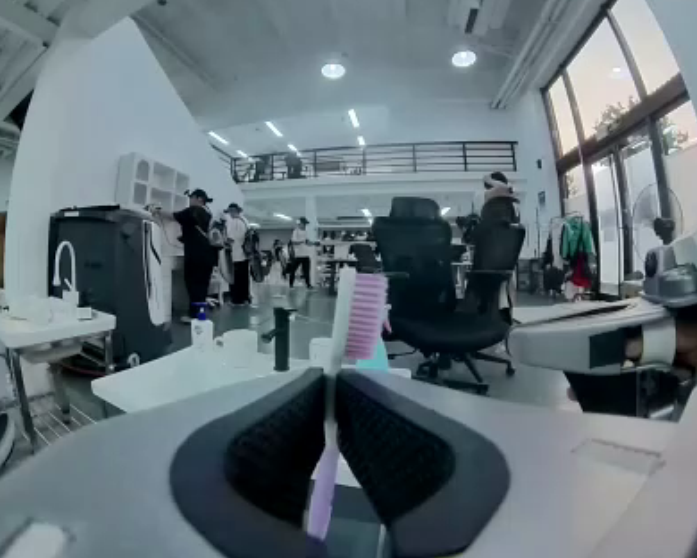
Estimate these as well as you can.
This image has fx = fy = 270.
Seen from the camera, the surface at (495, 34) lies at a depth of 3.7 meters.
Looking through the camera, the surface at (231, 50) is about 4.5 meters away.
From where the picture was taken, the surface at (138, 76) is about 2.1 meters away.
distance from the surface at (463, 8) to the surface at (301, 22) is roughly 3.2 meters
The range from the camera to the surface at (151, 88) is 2.3 meters.
